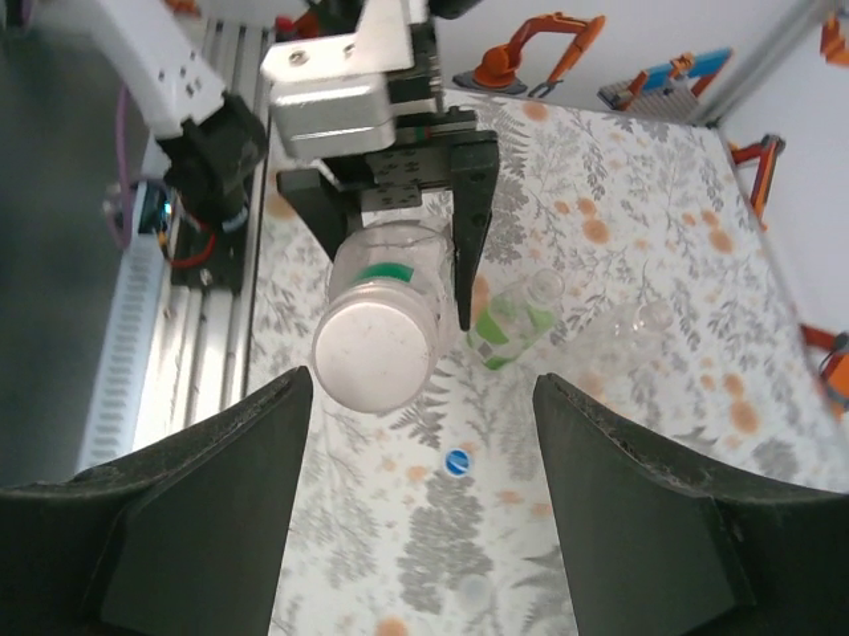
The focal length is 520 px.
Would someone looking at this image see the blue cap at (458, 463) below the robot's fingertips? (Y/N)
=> Y.
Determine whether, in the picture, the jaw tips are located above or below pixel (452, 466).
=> In the picture, the jaw tips are above pixel (452, 466).
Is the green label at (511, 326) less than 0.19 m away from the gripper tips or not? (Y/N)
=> N
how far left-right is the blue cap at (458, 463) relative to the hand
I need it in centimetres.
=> 3.2 cm right or so.
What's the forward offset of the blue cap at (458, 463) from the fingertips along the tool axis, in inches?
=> Close to 5.5 in.
